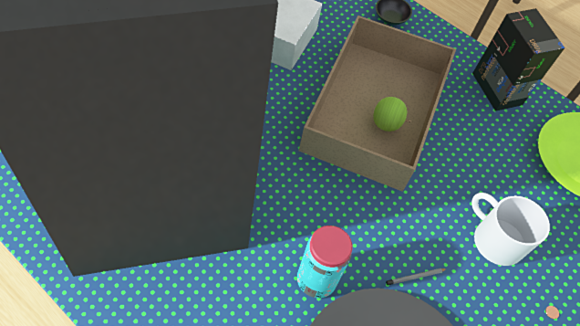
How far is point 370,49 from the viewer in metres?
1.230

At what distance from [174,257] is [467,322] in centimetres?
47.7

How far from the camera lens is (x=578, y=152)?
45.07 inches

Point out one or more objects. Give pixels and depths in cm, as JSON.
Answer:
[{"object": "bowl", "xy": [393, 10], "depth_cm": 129.6}, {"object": "box", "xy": [517, 58], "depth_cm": 108.6}, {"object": "pencil", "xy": [415, 276], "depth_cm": 96.9}]

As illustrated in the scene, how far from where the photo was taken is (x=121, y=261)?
90.1 centimetres

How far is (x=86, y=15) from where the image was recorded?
0.484m

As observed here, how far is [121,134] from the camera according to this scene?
62.2cm

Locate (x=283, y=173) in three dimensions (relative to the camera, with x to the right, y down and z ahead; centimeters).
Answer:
(-1.3, 2.0, 105.2)

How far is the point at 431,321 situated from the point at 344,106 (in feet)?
1.426

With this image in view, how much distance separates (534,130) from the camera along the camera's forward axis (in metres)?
1.167

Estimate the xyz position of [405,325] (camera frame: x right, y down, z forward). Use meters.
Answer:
(0.179, 0.253, 0.923)

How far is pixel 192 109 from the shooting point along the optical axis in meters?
0.614

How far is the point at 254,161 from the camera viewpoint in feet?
2.407
